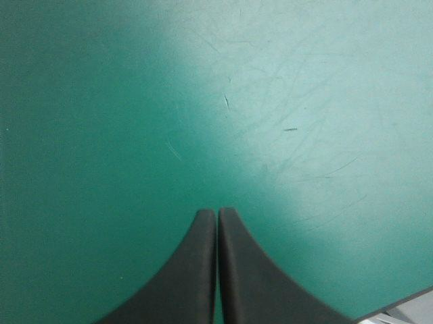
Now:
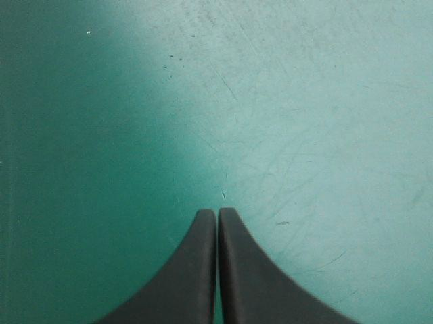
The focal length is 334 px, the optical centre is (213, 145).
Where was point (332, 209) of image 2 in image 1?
[346, 114]
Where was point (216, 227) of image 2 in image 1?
on the gripper
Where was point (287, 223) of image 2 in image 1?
[296, 129]
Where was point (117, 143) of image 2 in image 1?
[106, 44]
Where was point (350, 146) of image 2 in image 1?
[371, 43]
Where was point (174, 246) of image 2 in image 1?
[174, 155]
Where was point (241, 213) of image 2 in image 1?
[245, 120]
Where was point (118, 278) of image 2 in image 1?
[115, 186]
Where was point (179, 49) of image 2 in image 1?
out of view
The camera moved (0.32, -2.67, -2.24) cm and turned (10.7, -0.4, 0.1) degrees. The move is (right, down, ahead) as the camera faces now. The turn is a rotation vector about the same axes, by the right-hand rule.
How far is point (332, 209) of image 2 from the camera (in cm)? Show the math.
In image 1: (346, 114)
Lens distortion: small
With the camera's turn undone = (346, 114) rotated by (-10.7, 0.4, -0.1) degrees = (349, 176)
Disparity in y = 176 - 209 = -33 px
Pixels from centre = 176 - 145 = 31 px
Depth = (focal length * move down - pixels from centre * move ahead) / disparity = (334 * (-2.67) - 31 * (-2.24)) / (-33) = (-891.78 - (-69.44)) / (-33) = -822.34 / (-33) = 24.9 cm
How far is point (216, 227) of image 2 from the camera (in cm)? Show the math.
In image 1: it moves with the camera, so can't triangulate
Estimated depth ~ 10.3 cm
